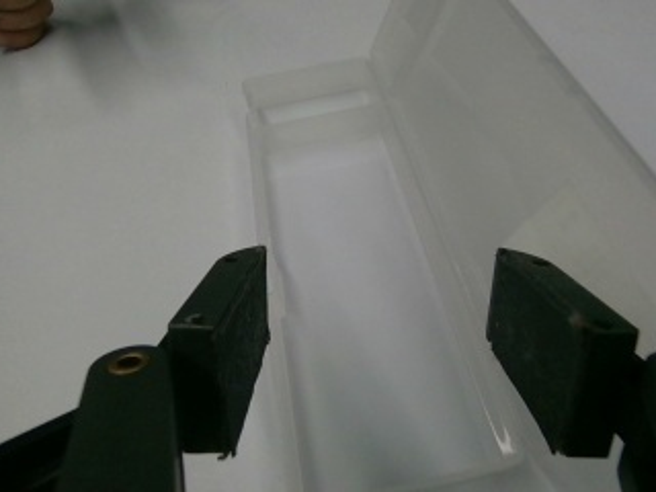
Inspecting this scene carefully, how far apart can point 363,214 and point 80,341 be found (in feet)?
0.442

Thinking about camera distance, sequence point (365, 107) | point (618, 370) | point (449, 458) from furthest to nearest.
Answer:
1. point (365, 107)
2. point (449, 458)
3. point (618, 370)

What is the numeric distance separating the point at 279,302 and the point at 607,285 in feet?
0.390

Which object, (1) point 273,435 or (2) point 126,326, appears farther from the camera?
(2) point 126,326

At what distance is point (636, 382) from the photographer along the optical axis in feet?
0.220

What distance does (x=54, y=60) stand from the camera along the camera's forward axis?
319mm

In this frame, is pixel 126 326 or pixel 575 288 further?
pixel 126 326

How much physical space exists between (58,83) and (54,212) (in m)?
0.123

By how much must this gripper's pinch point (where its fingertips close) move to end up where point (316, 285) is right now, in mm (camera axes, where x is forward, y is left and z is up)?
(79, 15, -11)

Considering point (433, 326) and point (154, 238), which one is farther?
point (154, 238)

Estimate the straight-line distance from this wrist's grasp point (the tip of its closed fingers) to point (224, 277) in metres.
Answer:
0.039

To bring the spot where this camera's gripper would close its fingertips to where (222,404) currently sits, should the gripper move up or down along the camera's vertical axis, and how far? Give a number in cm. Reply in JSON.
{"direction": "down", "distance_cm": 1.9}

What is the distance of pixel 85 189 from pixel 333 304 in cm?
15.4

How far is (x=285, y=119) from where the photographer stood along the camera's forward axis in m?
0.256

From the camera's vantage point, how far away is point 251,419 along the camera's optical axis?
6.40 inches

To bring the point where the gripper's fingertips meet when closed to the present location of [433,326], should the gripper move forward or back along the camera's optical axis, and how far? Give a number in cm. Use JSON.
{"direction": "forward", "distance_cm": 6.2}

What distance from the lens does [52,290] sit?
0.205m

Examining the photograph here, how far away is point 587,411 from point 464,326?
0.337 ft

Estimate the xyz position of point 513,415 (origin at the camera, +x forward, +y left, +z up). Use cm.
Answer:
(15.3, -6.4, -5.9)

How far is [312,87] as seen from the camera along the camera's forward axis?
0.269 m

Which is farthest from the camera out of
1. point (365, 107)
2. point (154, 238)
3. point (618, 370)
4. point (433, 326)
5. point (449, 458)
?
point (365, 107)

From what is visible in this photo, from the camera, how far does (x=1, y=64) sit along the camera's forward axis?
32.4 centimetres

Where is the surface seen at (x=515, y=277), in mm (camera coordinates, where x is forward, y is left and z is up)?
(90, -38, -6)

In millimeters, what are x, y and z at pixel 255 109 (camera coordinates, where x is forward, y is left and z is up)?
(263, 43, 81)

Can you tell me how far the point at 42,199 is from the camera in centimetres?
23.9

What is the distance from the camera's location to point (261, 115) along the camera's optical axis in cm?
26.0

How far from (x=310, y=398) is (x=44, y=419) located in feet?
0.337
